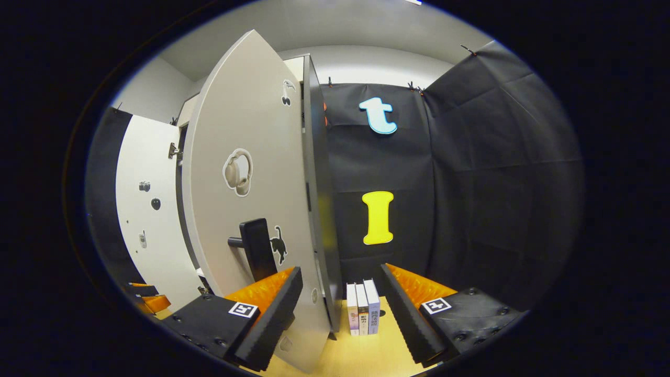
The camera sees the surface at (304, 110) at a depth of 33.1 centimeters.
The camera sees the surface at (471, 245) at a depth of 55.9 centimeters.
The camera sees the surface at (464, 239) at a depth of 61.6 centimeters.
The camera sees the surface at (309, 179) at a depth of 33.0 centimeters.
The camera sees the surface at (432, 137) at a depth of 81.7 centimeters.
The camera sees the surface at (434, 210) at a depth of 84.6 centimeters.
